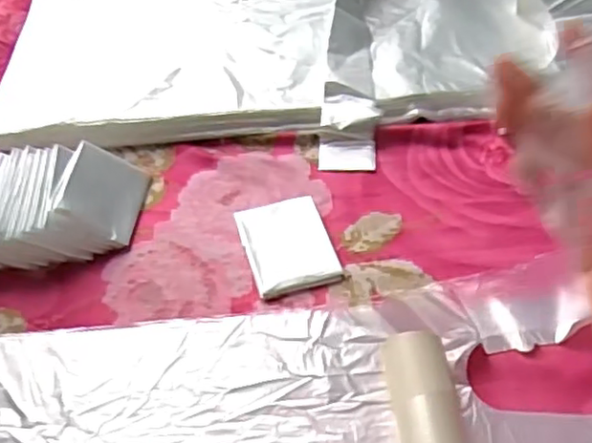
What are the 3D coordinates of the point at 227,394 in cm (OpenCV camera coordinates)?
(-4.5, 11.2, 41.2)

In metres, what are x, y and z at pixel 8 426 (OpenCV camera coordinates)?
(-0.184, 0.131, 0.406)

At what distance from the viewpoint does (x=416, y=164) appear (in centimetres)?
54.3

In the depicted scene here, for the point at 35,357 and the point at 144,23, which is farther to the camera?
the point at 144,23

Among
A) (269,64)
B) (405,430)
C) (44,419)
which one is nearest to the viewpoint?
(405,430)

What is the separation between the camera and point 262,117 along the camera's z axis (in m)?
0.572

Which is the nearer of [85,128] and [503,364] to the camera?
[503,364]

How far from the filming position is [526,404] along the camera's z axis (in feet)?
1.290

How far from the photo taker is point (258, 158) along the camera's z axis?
55.3 centimetres

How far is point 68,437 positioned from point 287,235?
207mm

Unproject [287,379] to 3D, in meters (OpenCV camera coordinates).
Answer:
(-0.006, 0.103, 0.416)

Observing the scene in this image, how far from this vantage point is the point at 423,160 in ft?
1.787

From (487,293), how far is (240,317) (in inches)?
6.66

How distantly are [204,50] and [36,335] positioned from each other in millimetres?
316

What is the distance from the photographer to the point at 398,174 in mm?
537

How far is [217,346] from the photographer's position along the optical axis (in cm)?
43.5

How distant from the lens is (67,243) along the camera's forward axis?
480 millimetres

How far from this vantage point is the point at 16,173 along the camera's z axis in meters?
0.500

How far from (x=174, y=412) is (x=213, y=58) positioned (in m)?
0.347

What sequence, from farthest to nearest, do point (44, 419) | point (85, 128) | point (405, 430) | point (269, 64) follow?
point (269, 64) > point (85, 128) > point (44, 419) > point (405, 430)

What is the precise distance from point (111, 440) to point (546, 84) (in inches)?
12.63

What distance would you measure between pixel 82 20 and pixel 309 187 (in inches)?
12.83

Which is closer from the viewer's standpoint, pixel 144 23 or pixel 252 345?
pixel 252 345
